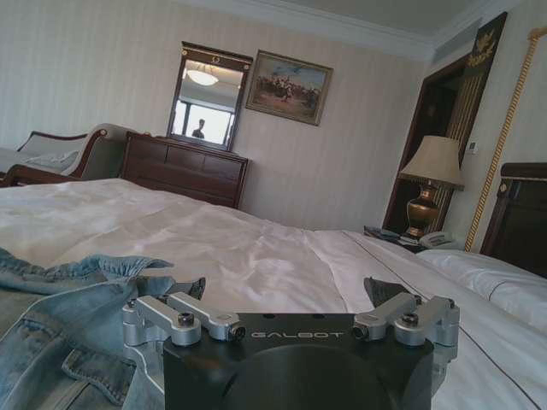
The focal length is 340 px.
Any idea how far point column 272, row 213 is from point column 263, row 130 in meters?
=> A string stretched from point column 272, row 213 to point column 263, row 130 would measure 0.92 m.
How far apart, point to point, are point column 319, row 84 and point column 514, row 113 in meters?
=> The Euclidean distance from point column 319, row 84 to point column 514, row 113 measures 1.96 m.
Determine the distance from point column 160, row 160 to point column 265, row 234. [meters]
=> Measured in 3D, the distance from point column 160, row 160 to point column 265, row 234 is 2.11 m.
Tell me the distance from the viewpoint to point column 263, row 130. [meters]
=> From where the picture was taken, point column 263, row 130 is about 3.62 m away.
